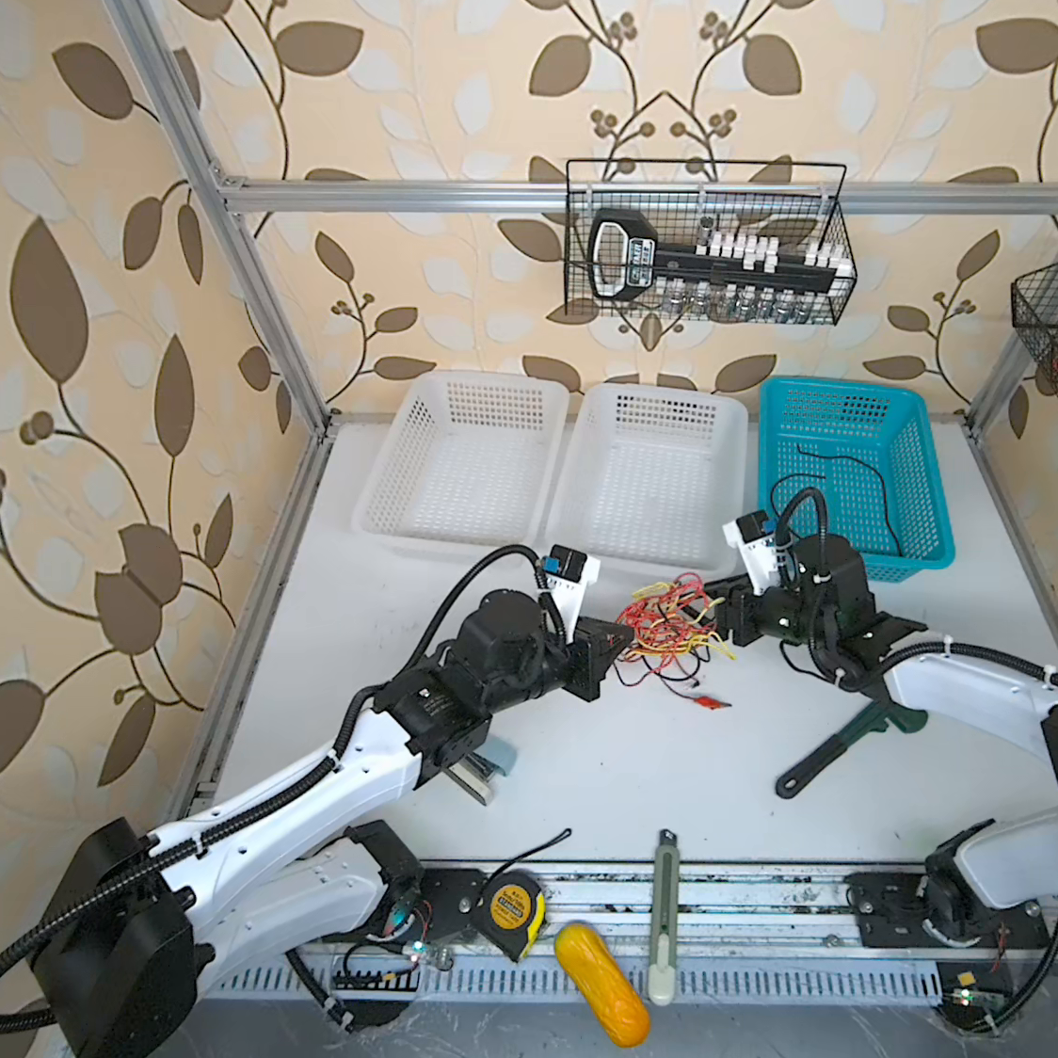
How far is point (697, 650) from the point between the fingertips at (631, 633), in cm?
7.6
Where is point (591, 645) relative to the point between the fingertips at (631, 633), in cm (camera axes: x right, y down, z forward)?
-4.2, -1.0, -10.4
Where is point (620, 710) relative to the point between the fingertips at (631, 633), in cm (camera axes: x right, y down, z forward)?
-0.9, 12.8, 13.5
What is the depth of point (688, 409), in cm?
113.2
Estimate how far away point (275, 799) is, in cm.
47.7
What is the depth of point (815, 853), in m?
0.79
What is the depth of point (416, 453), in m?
1.12
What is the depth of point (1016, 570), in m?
1.03
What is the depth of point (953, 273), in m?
1.04
